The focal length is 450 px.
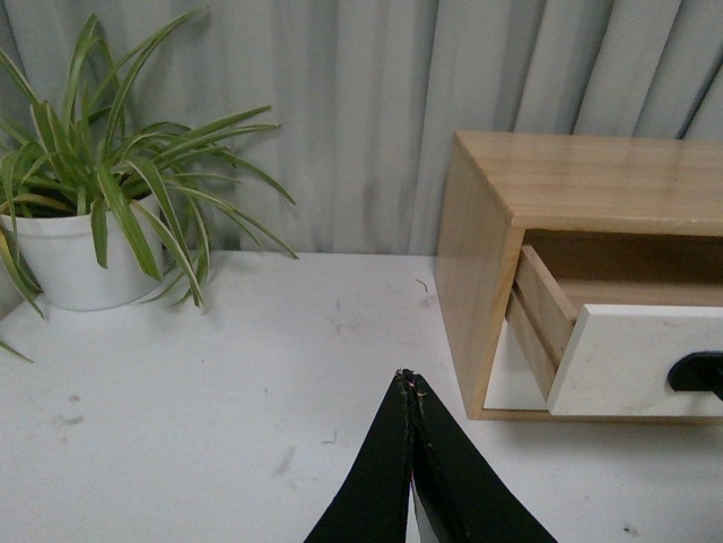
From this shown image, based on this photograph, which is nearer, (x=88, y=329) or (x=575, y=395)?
(x=575, y=395)

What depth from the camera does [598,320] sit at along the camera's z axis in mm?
240

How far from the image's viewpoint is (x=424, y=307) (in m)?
0.597

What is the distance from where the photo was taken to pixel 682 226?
0.325m

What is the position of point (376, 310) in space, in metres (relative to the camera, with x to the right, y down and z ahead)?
(0.020, 0.042, 0.589)

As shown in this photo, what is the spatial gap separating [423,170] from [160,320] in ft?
1.292

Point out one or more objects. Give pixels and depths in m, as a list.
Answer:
- drawer (633, 358): 0.254 m
- potted spider plant (80, 243): 0.497 m

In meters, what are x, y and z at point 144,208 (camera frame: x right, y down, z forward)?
(-0.242, -0.077, 0.500)

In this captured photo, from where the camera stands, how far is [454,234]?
0.523 metres

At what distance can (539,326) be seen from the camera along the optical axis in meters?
0.303

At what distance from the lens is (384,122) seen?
23.33 inches

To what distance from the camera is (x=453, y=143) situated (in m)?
0.551

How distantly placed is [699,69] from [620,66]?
0.325 ft

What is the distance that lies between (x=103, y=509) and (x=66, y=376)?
181mm

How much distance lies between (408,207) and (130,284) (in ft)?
1.283

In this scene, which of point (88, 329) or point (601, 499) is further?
point (88, 329)

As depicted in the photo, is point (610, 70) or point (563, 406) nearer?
point (563, 406)

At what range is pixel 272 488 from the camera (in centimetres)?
36.8
